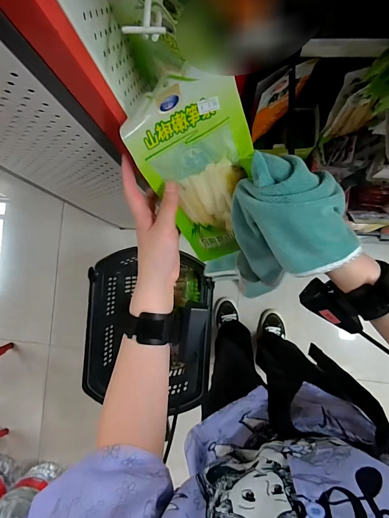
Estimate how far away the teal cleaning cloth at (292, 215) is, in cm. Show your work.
Edge pixels: (209, 261), (349, 261)
True size ≈ 15.6 cm
Size in pixels = 349 - 209 = 140 px
Focal length ≈ 310 px
Distance = focal length · true size / size in pixels = 310 · 15.6 / 140 = 34.5 cm
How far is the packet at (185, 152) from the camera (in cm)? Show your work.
Edge pixels: (167, 75), (226, 255)
True size ≈ 20.9 cm
Size in pixels = √((226 - 167)² + (255 - 75)²) = 189 px
Distance = focal length · true size / size in pixels = 310 · 20.9 / 189 = 34.3 cm
